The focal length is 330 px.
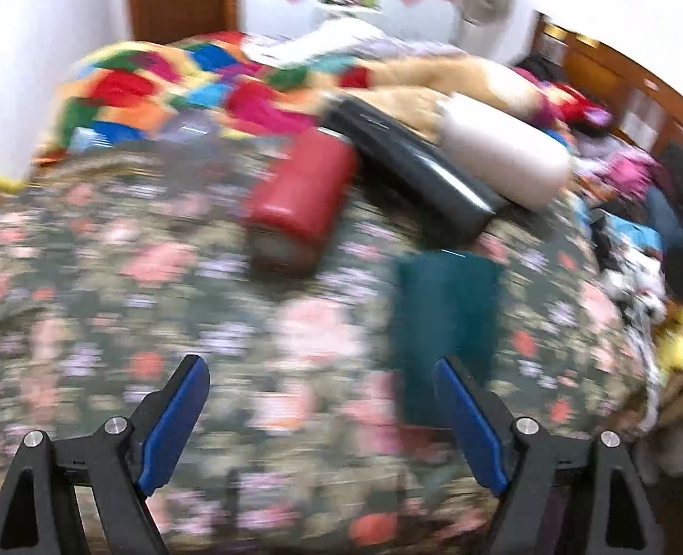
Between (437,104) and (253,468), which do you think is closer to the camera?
(253,468)

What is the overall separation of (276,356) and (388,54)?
76.6cm

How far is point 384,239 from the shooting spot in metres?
0.260

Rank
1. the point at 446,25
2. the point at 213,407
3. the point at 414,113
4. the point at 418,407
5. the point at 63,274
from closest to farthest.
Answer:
1. the point at 418,407
2. the point at 213,407
3. the point at 63,274
4. the point at 414,113
5. the point at 446,25

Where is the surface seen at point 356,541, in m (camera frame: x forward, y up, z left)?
(0.137, -0.148, -0.011)

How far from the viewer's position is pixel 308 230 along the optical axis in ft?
0.657

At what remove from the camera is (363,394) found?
187 millimetres

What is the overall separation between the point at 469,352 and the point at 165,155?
0.822 feet

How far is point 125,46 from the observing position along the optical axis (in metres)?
0.562

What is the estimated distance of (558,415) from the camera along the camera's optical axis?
0.594ft

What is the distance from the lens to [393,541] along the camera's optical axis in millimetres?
139

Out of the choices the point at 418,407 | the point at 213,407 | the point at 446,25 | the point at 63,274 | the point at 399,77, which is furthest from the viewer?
the point at 446,25

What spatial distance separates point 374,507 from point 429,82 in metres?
0.742

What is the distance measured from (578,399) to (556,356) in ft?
0.135

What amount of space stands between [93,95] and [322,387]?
0.707m

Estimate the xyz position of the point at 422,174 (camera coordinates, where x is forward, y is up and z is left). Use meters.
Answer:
(0.234, 0.078, -0.063)

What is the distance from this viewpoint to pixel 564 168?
0.247 m

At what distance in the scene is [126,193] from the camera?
0.923ft

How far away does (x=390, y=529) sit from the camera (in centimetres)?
14.2

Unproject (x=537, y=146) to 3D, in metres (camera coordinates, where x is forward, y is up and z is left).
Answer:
(0.249, 0.122, -0.187)

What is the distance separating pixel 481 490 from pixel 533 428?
0.134 meters

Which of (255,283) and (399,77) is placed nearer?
(255,283)

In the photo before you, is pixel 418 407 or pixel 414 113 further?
pixel 414 113
